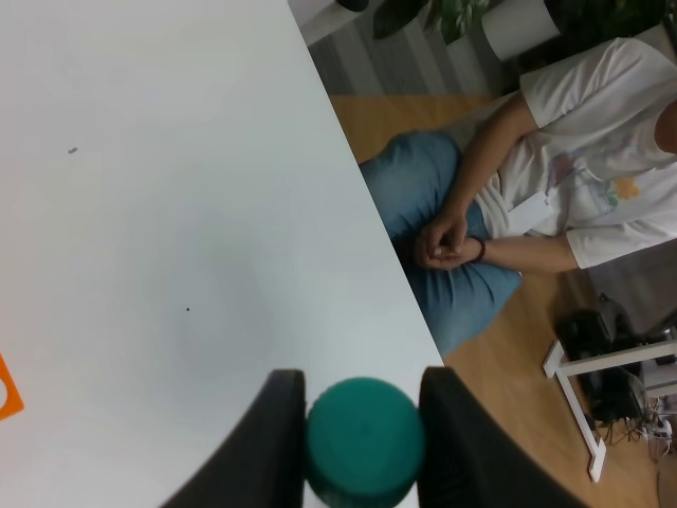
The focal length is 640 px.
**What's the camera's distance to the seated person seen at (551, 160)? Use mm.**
Around 1184 mm.

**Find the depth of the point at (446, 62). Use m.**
2.666 m, roughly.

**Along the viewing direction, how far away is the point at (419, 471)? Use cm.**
10.3 cm.

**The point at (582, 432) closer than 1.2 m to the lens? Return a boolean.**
False

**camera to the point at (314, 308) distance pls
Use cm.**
Close to 52.3 cm.

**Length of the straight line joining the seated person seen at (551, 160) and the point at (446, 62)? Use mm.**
approx 1610 mm

